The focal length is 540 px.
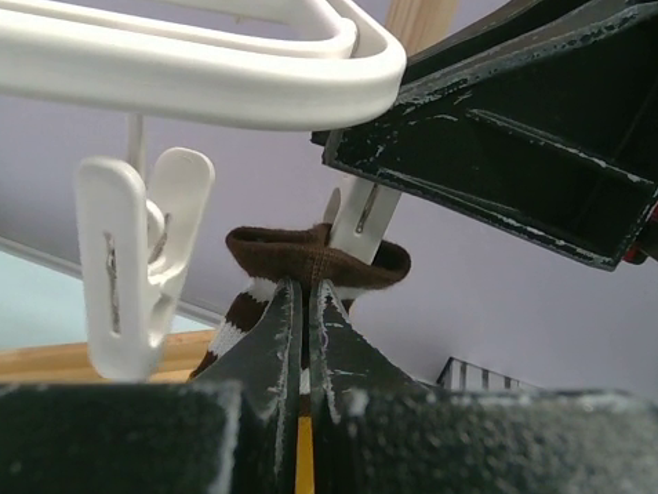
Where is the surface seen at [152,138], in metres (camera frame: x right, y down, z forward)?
(-0.213, -0.130, 0.638)

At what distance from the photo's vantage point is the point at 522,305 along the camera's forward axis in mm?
652

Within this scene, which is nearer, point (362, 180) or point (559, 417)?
point (559, 417)

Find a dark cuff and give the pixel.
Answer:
[280, 249]

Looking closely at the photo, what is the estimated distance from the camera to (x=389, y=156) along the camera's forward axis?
0.468ft

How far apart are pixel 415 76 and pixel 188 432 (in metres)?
0.142

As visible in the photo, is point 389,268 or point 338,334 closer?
point 338,334

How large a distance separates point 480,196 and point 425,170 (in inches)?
0.72

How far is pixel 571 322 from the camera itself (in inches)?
25.58

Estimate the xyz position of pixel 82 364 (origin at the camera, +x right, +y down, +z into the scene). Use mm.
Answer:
(-260, 124, 560)

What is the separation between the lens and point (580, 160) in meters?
0.147

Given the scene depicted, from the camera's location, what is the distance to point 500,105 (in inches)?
5.54

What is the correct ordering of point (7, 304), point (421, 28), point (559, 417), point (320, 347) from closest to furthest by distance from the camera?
point (559, 417)
point (320, 347)
point (421, 28)
point (7, 304)

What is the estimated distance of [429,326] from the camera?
2.297 feet

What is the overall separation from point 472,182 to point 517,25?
0.176ft

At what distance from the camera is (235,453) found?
0.128 feet

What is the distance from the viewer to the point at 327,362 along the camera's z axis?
0.295 ft

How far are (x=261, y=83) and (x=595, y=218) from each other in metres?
0.107
